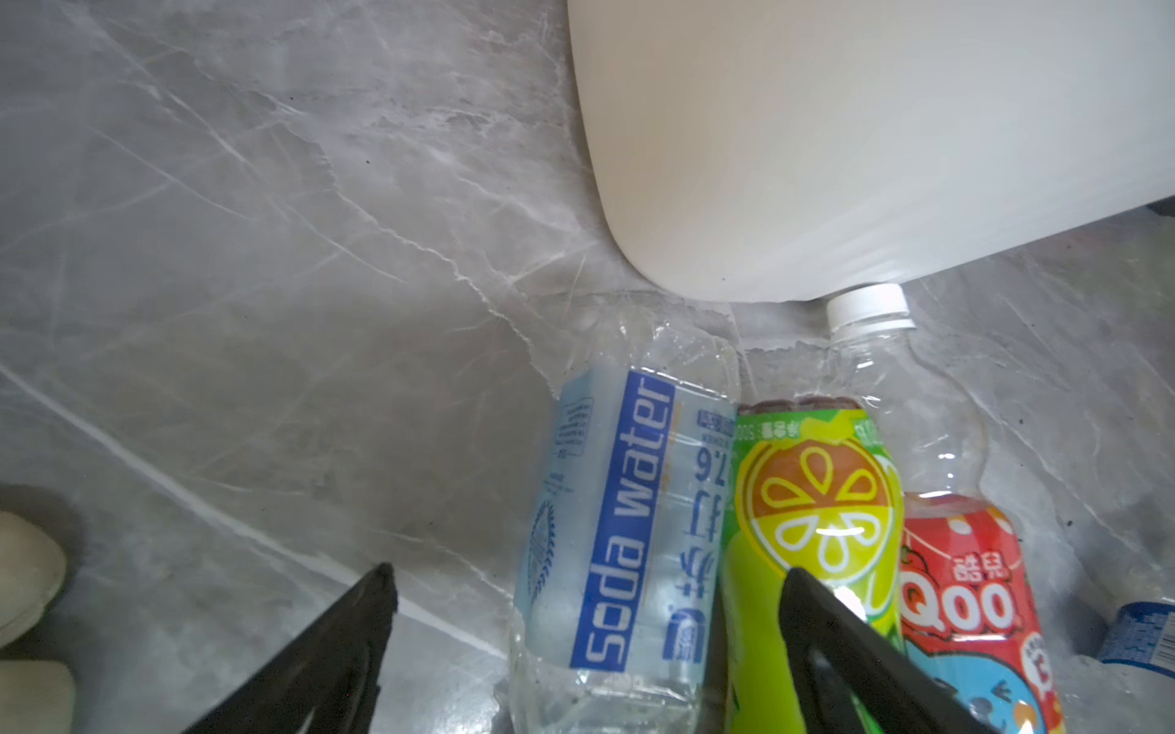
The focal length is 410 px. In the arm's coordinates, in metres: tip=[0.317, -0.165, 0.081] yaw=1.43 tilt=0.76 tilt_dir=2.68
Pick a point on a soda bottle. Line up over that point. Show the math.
Soda bottle: at (964, 597)
Where the gripper would land: (569, 579)
Gap right in the picture ~ 0.144 m
Gap up in the picture ~ -0.015 m
Picture right, in the arm's axes = (cos(yaw), sin(yaw)) = (cos(1.43), sin(1.43)) = (0.140, 0.990)
Picture up, in the arm's axes = (-sin(yaw), cos(yaw)) = (-0.990, 0.140)
Move = gap right * picture right + gap up * picture up = 0.144 * (0.140, 0.990) + (-0.015) * (-0.990, 0.140) = (0.035, 0.140) m
New position = tip + move = (0.317, -0.165) + (0.035, 0.140) = (0.352, -0.025) m
Distance to move = sqrt(0.035**2 + 0.140**2) = 0.144 m
Lined up before the move (within 0.02 m)? 0.144 >= 0.02, so no
